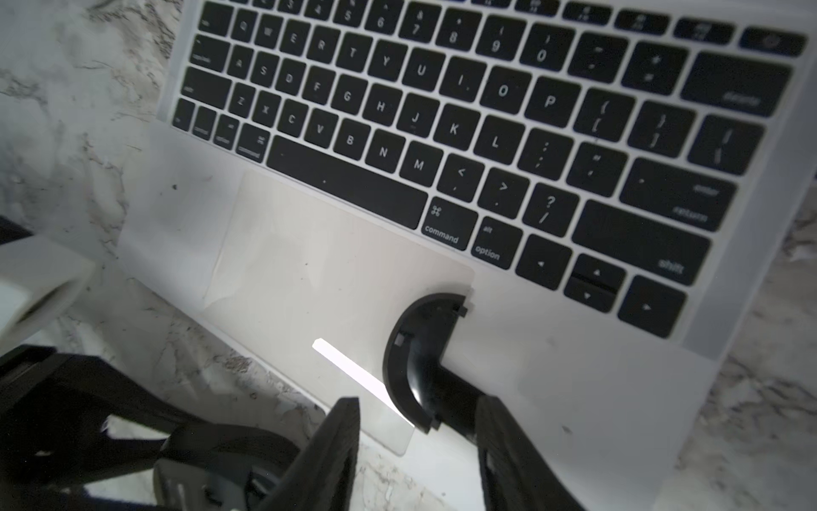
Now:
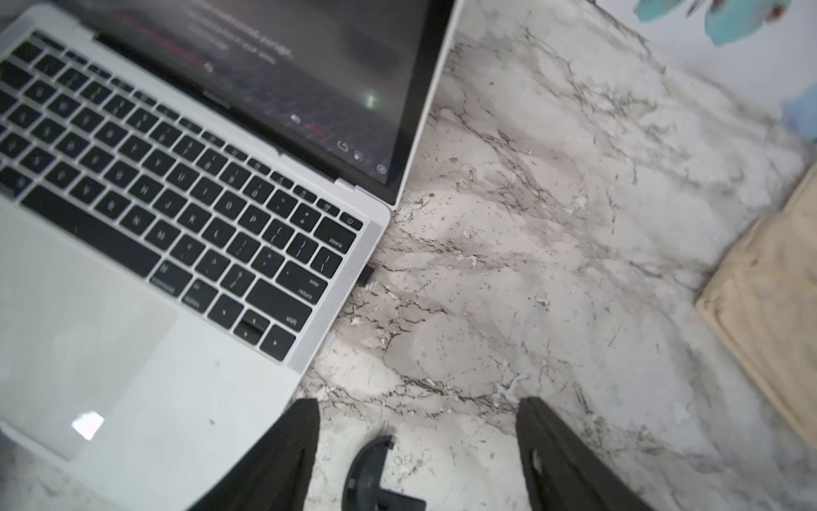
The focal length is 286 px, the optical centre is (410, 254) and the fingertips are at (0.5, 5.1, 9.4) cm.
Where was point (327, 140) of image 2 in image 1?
out of view
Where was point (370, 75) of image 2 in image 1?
out of view
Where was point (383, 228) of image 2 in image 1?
out of view
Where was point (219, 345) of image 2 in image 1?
[550, 313]
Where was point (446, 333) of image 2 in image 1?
out of view
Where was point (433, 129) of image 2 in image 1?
out of view
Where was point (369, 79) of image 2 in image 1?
out of view
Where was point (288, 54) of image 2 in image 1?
out of view
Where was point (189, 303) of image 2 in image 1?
[484, 255]
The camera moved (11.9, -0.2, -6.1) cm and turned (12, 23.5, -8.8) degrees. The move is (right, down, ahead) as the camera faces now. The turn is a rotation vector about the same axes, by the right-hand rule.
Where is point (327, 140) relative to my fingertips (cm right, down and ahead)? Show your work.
Match in image 1: out of view, so can't triangulate
Depth by eye ~ 18.8 cm
Right of the camera ~ -5.4 cm
Down from the camera ~ -7.0 cm
From the fingertips = (right, down, depth) - fingertips = (-5.4, -7.0, 18.8) - (0.5, 5.1, 9.4) = (-5.9, -12.1, 9.4) cm
Is that point where the fingertips would close? no
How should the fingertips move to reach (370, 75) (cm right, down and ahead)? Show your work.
Match in image 1: out of view, so can't triangulate
Depth by eye ~ 14.2 cm
Right of the camera ~ -2.0 cm
Down from the camera ~ -8.3 cm
From the fingertips = (right, down, depth) - fingertips = (-2.0, -8.3, 14.2) - (0.5, 5.1, 9.4) = (-2.5, -13.4, 4.8) cm
Is that point where the fingertips would close? no
